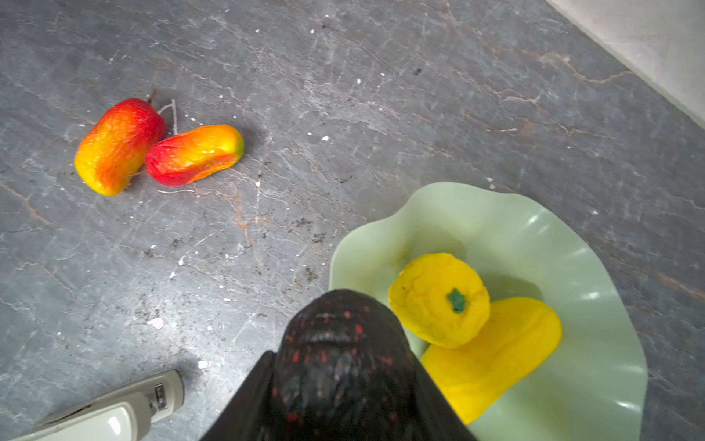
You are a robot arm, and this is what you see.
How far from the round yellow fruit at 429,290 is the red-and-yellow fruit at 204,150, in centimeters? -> roughly 19.9 centimeters
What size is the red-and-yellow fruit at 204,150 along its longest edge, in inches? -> roughly 3.2 inches
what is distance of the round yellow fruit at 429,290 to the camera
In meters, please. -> roughly 0.167 meters
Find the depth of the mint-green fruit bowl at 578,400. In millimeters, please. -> roughly 177 millimeters
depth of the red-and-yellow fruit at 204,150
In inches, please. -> roughly 7.9 inches
